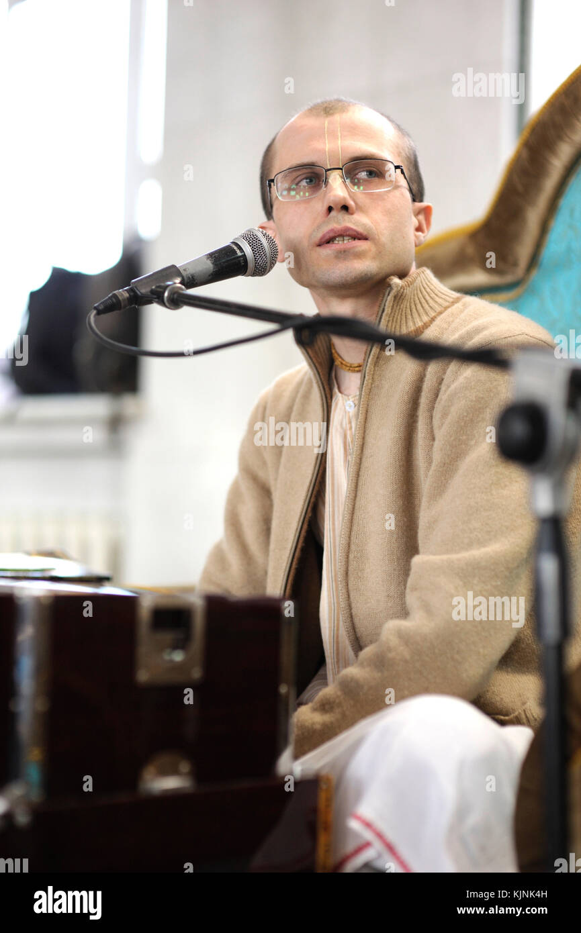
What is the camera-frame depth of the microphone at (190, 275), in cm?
285.4
